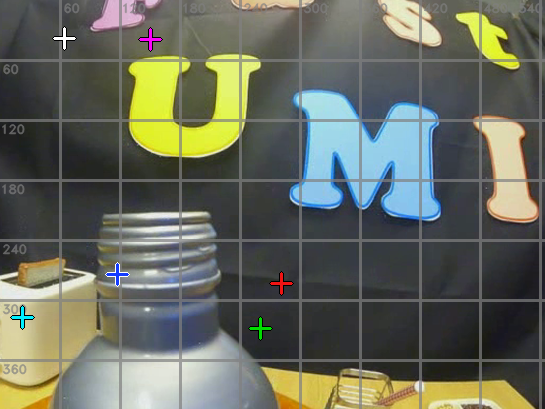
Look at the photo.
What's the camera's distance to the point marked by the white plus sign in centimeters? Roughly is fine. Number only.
81

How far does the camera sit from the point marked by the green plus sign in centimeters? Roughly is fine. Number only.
65

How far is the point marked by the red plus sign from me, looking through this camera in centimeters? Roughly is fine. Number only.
66

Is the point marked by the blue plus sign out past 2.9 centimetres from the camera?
Yes

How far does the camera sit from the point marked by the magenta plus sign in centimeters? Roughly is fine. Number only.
78

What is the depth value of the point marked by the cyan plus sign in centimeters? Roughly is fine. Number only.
33

